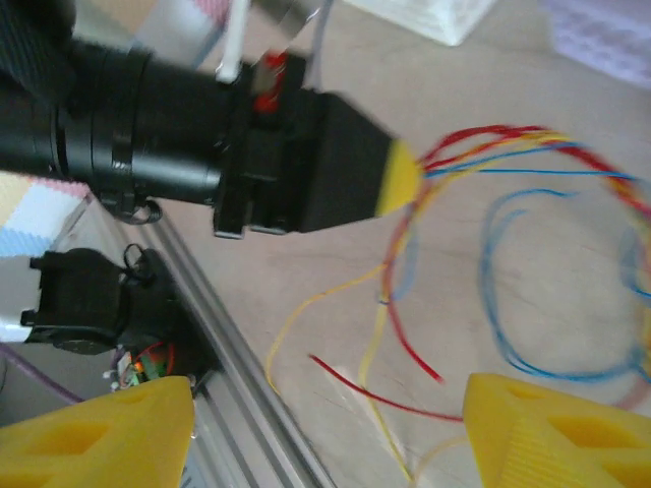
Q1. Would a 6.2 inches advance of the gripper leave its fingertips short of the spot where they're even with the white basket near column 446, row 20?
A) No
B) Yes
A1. B) Yes

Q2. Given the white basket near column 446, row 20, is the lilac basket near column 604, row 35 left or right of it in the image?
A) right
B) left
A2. A) right

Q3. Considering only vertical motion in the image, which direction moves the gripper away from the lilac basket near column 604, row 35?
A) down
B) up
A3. A) down

